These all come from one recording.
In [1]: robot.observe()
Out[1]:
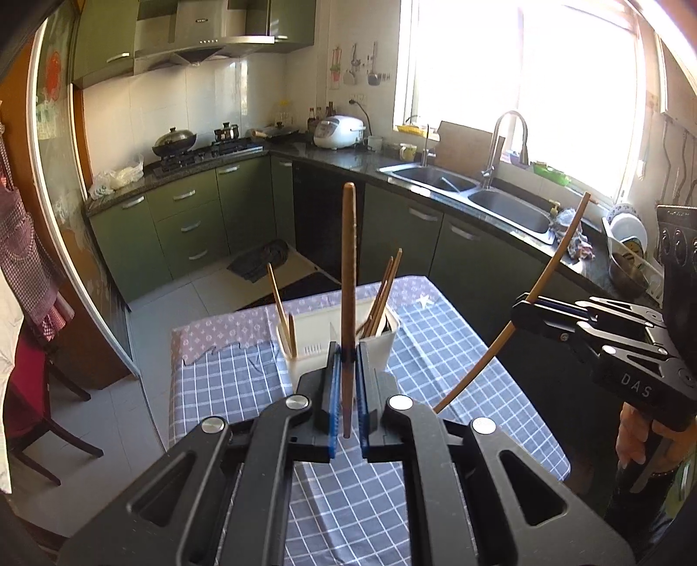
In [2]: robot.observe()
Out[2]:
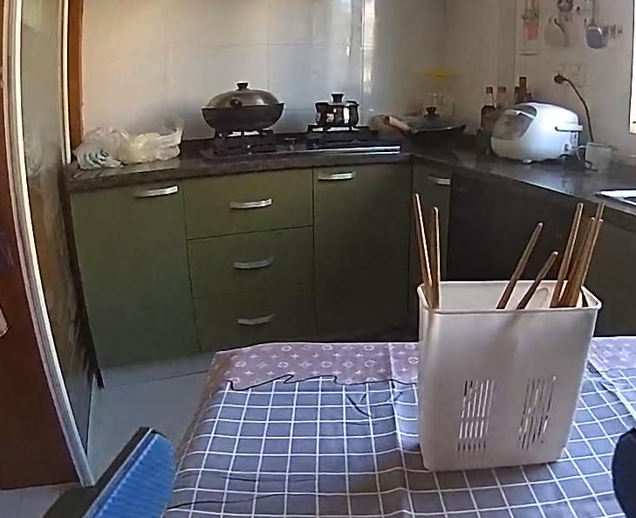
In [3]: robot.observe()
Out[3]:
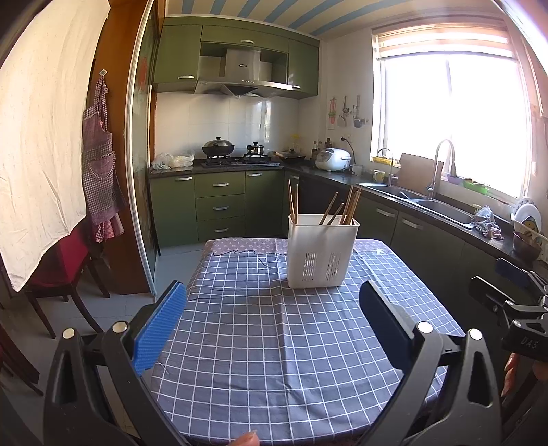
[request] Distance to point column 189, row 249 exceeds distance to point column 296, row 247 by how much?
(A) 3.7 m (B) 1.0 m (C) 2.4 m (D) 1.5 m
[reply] (D) 1.5 m
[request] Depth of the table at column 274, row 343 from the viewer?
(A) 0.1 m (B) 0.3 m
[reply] (B) 0.3 m
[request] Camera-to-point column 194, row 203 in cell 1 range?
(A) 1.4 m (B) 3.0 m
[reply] (A) 1.4 m
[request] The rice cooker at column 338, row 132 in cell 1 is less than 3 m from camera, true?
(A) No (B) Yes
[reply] (B) Yes
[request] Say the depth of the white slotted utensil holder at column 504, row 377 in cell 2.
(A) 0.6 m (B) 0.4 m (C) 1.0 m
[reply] (B) 0.4 m
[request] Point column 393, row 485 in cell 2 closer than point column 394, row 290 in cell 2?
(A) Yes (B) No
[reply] (A) Yes
